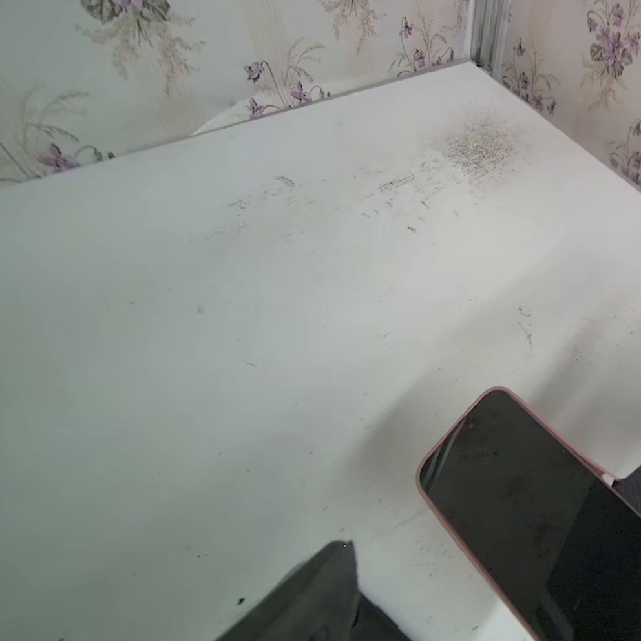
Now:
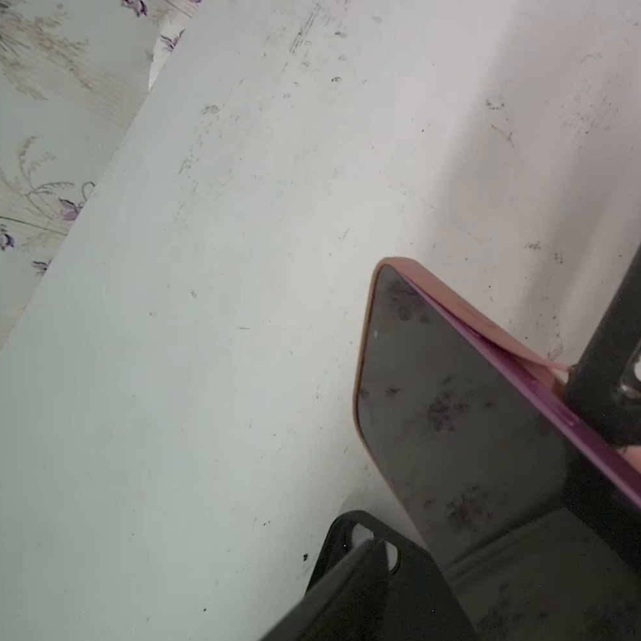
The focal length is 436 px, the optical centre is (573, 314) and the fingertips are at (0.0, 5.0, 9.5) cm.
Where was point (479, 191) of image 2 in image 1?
[499, 358]
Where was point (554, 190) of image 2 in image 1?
[548, 381]
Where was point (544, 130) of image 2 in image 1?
[550, 343]
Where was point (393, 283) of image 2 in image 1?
[498, 402]
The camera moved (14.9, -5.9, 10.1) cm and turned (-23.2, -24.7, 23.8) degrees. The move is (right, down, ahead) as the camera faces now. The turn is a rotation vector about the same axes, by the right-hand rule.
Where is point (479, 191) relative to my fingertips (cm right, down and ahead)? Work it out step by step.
Match in image 1: (499, 358)
Lens distortion: small
Corrected for the turn = (499, 358) rotated by (23.2, 24.7, -23.8) degrees = (675, 165)
Shift in x = 675 - 479 = 196 px
Pixels from centre = 675 - 573 = 102 px
Depth = (focal length × move right - pixels from centre × move ahead) / shift = (436 × 14.9 - 102 × 10.1) / 196 = (6496.4 - 1030.2) / 196 = 5466.2 / 196 = 27.9 cm
Right of the camera ≈ -6.0 cm
Down from the camera ≈ -7.4 cm
From the fingertips = (right, down, depth) - fingertips = (-6.0, -7.4, 27.9) - (0.0, 5.0, 9.5) = (-6.0, -12.4, 18.4) cm
Between the fingers? no
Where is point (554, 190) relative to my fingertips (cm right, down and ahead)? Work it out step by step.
Match in image 1: (548, 381)
Lens distortion: small
Corrected for the turn = (548, 381) rotated by (23.2, 24.7, -23.8) degrees = (736, 164)
Shift in x = 736 - 554 = 182 px
Pixels from centre = 736 - 573 = 163 px
Depth = (focal length × move right - pixels from centre × move ahead) / shift = (436 × 14.9 - 163 × 10.1) / 182 = (6496.4 - 1646.3) / 182 = 4850.1 / 182 = 26.6 cm
Right of the camera ≈ -1.1 cm
Down from the camera ≈ -7.1 cm
From the fingertips = (right, down, depth) - fingertips = (-1.1, -7.1, 26.6) - (0.0, 5.0, 9.5) = (-1.1, -12.1, 17.1) cm
Between the fingers? no
